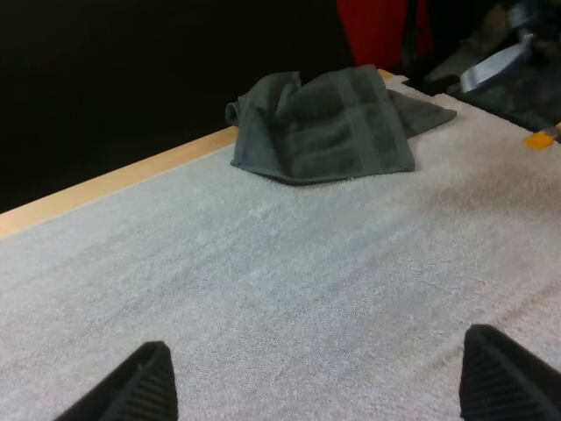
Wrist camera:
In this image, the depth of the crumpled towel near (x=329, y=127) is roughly 744 mm.
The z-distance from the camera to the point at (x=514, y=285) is 518 mm.
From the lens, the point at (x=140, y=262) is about 520 mm away.
